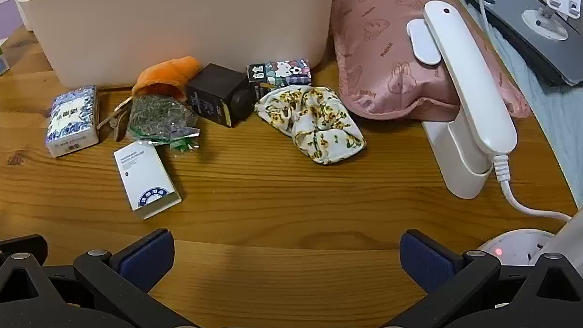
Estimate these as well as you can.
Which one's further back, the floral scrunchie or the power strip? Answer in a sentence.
From the camera's viewpoint, the farther of the floral scrunchie and the power strip is the floral scrunchie.
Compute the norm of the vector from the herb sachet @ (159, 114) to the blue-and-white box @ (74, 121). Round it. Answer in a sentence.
The straight-line distance between the herb sachet and the blue-and-white box @ (74, 121) is 0.08 metres.
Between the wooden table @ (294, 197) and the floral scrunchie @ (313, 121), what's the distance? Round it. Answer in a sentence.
As the crow flies, the wooden table to the floral scrunchie is 0.06 metres.
